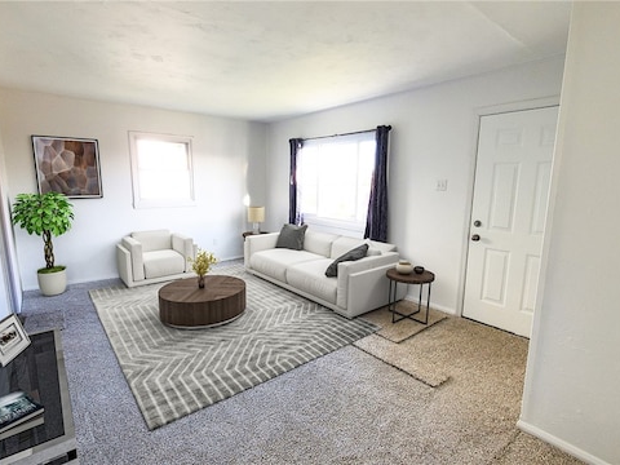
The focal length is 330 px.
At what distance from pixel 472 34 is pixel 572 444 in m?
2.61

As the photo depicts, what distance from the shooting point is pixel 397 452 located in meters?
1.76

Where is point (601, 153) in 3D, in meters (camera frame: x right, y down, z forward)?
(1.40, -0.38, 1.55)

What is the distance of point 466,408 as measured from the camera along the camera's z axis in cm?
208

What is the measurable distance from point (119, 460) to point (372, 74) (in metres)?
3.42

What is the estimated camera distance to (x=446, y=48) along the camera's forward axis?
8.25 ft

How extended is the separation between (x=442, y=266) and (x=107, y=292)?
401cm

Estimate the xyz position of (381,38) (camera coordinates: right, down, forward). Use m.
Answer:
(0.51, -1.38, 2.34)

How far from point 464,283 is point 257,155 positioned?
13.5 ft

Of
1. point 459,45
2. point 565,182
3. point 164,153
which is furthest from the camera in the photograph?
point 164,153

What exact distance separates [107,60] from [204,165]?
2597 millimetres

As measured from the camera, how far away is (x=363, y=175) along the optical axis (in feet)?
14.5

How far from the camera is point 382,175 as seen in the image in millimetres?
3967

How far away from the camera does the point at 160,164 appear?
505 cm

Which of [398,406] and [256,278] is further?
[256,278]

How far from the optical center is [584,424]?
67.7 inches

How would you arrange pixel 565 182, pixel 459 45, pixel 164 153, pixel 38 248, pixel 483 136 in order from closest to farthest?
pixel 565 182, pixel 459 45, pixel 483 136, pixel 38 248, pixel 164 153

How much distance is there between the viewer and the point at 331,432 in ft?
6.24

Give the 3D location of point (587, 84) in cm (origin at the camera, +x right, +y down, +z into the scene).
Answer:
(134, -71, 156)

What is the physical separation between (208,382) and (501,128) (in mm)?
3286

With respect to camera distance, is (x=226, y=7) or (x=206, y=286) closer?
(x=226, y=7)

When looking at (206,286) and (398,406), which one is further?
(206,286)

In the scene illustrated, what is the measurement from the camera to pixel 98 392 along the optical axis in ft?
7.36
